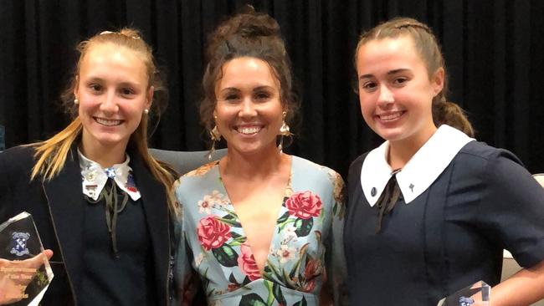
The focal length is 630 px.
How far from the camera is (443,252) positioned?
1.36 metres

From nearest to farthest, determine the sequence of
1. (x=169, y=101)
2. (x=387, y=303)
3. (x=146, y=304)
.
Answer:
(x=387, y=303)
(x=146, y=304)
(x=169, y=101)

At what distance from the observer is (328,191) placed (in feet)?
5.70

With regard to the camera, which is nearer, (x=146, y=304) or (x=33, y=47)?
(x=146, y=304)

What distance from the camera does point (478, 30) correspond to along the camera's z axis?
306 centimetres

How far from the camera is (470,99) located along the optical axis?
3082 millimetres

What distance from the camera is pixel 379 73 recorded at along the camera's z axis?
1.45 meters

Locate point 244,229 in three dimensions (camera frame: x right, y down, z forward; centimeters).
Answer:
(-7, 20, 167)

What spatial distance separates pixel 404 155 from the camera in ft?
4.96

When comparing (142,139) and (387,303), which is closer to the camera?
(387,303)

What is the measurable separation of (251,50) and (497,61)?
1769 millimetres

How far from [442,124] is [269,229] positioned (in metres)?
0.53

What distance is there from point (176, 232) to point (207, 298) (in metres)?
0.20

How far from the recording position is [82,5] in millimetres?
3080

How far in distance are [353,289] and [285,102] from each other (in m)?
0.56

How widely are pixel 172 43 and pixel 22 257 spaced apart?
6.07 feet

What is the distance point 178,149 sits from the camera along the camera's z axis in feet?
10.2

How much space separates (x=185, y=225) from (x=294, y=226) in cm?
31

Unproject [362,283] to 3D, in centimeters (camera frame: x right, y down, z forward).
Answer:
(21, 31, 148)

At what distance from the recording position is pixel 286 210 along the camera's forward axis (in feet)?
5.54

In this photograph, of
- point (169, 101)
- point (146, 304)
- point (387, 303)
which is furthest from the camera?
point (169, 101)

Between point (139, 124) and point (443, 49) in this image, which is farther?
point (443, 49)

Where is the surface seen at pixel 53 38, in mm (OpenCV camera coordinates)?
(-1074, -567, 3084)
